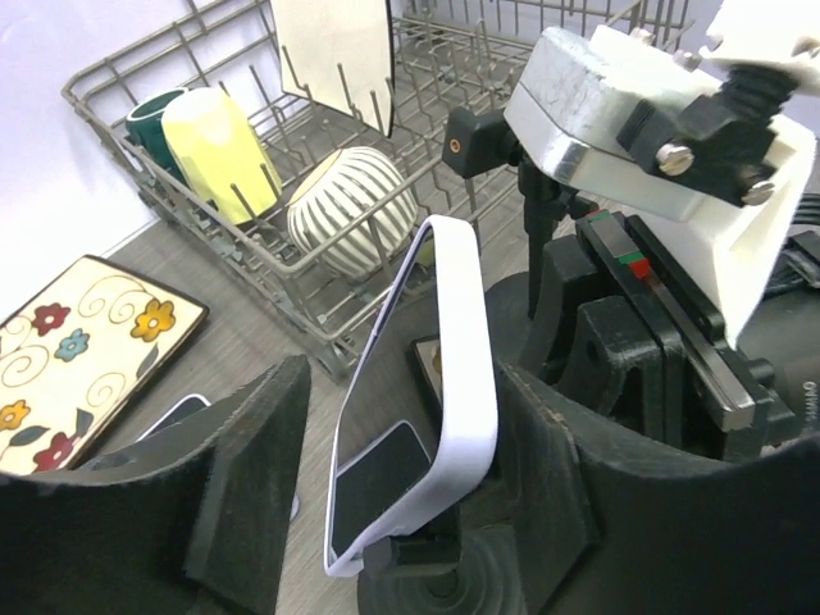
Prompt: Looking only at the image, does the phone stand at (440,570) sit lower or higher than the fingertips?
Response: Lower.

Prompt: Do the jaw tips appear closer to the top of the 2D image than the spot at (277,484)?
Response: Yes.

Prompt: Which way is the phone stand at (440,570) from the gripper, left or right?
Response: Right.

